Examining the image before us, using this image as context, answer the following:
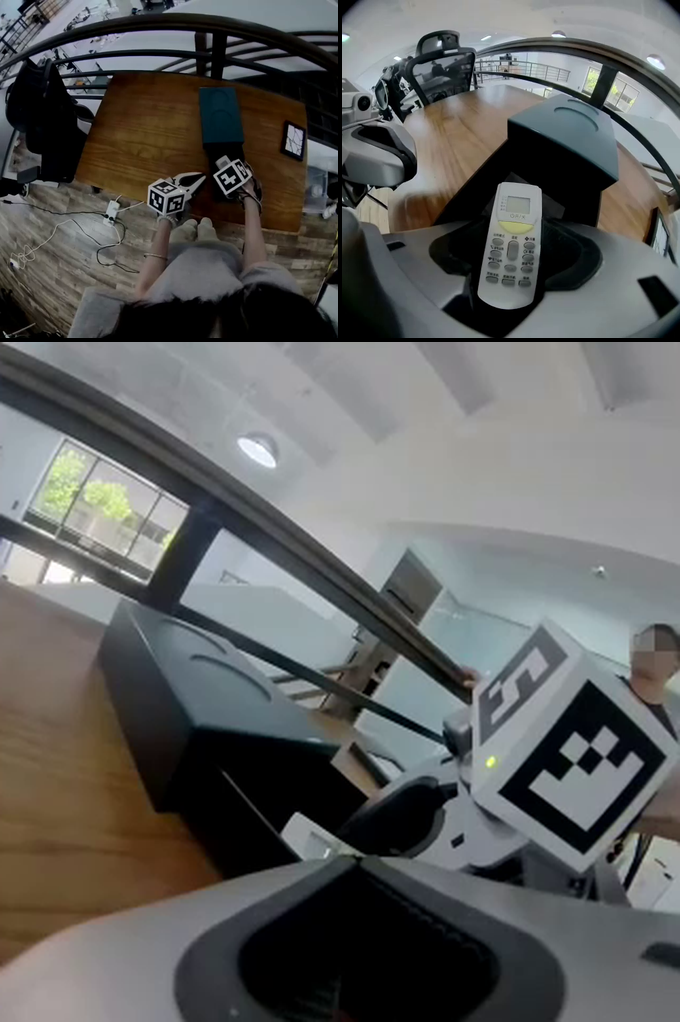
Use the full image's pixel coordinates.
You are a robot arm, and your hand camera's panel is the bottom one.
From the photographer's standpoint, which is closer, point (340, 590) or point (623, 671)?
point (340, 590)

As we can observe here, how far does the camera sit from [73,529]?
3.945 meters

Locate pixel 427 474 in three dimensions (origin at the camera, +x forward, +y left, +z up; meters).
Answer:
(2.820, -0.845, 2.072)

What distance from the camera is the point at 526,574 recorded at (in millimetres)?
3254

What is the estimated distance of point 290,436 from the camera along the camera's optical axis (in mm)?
4176

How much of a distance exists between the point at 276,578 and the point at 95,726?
15.026 ft

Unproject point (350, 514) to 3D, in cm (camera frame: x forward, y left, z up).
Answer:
(355.4, -11.8, 198.2)

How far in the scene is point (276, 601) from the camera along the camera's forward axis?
7.667ft

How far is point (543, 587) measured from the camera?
127.35 inches

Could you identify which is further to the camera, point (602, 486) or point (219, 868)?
point (602, 486)

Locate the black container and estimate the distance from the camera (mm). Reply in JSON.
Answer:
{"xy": [204, 715], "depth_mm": 176}

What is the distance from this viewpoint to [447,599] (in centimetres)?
431.1

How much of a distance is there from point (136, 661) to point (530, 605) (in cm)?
407.5

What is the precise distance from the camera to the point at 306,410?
139.81 inches

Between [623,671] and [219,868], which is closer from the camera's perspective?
[219,868]

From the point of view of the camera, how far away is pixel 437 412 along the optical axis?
2.876 m

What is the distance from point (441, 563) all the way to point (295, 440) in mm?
2965

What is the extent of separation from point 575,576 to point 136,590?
3.799m
